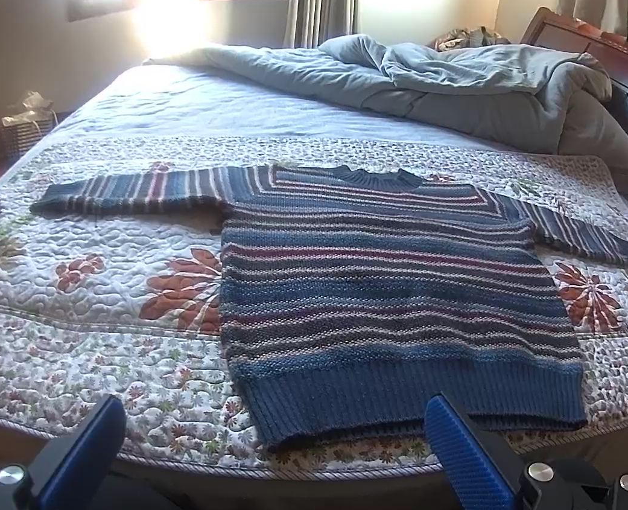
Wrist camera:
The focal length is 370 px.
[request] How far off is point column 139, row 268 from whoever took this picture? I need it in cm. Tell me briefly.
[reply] Point column 139, row 268 sits 46.1 cm from the camera.
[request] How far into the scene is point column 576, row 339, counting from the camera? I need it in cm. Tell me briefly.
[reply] Point column 576, row 339 lies at roughly 42.4 cm from the camera.
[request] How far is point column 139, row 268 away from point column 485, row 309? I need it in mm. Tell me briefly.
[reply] distance from point column 139, row 268 to point column 485, row 309 is roughly 475 mm
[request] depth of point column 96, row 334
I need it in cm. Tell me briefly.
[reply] The z-distance from the camera to point column 96, row 334 is 38.1 cm.
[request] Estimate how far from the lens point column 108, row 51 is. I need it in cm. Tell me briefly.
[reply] The range from the camera to point column 108, row 51 is 181.3 cm.
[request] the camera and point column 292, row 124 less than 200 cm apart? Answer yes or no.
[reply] yes
